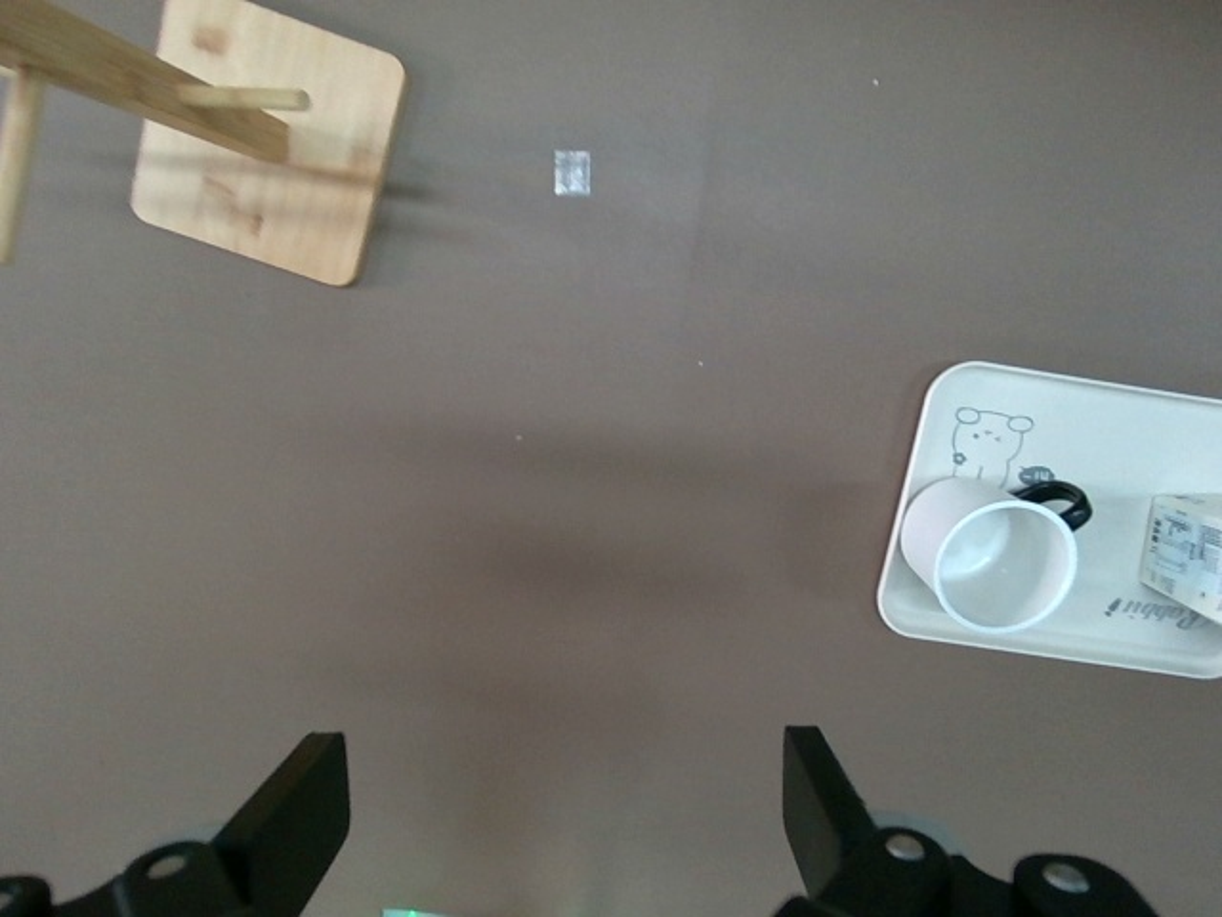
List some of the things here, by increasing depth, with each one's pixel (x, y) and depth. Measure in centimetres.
1. wooden mug rack: [268, 136]; 47.1 cm
2. white box: [1182, 553]; 53.8 cm
3. white tray: [1127, 446]; 55.6 cm
4. white mug: [995, 560]; 57.7 cm

